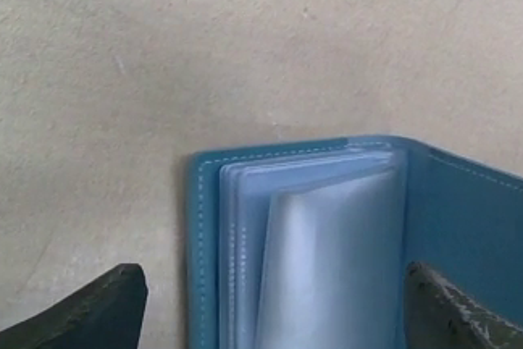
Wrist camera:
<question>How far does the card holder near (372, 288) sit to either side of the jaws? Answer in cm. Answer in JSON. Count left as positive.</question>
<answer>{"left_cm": -3.0}</answer>
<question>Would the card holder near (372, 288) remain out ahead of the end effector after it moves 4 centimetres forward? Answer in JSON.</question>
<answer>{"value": false}</answer>
